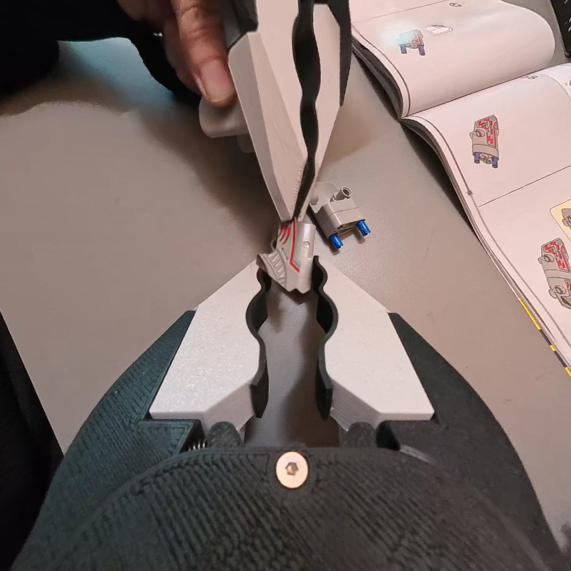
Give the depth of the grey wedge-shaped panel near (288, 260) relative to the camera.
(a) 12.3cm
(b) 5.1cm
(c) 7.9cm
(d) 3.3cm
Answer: (a)
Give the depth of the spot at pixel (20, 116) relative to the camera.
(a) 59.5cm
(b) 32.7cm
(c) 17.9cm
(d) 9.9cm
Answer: (c)
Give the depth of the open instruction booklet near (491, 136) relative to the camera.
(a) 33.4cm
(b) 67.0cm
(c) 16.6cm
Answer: (c)
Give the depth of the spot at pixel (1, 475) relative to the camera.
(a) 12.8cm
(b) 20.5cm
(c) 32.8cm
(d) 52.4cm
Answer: (a)
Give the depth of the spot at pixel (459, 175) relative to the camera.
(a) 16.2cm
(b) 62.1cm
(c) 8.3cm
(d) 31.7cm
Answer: (a)
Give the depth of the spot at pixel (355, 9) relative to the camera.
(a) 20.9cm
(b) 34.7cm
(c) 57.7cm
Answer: (a)
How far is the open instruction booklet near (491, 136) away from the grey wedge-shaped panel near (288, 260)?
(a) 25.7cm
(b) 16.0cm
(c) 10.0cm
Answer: (b)
